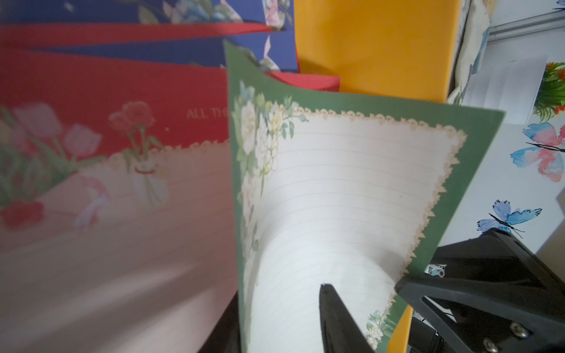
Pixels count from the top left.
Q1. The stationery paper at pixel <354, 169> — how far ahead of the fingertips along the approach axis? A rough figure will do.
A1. Approximately 4 centimeters

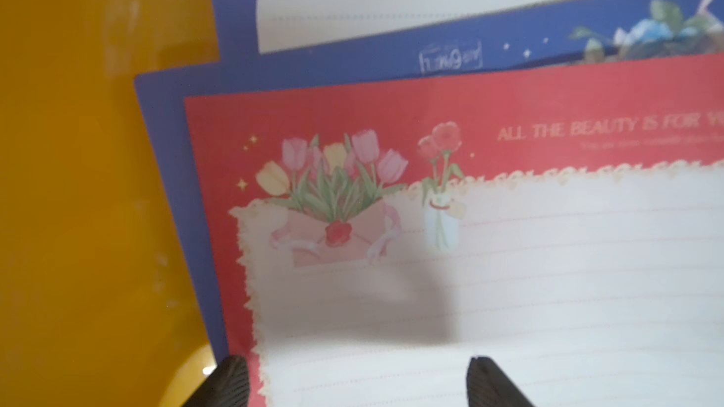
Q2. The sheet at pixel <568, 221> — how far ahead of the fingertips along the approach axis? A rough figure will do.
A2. Approximately 2 centimeters

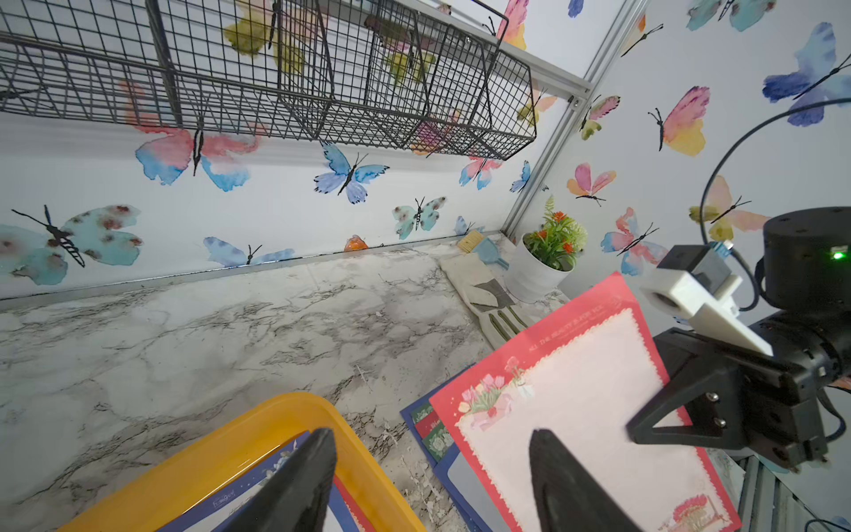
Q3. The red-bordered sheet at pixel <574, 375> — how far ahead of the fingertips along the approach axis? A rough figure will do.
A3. Approximately 9 centimeters

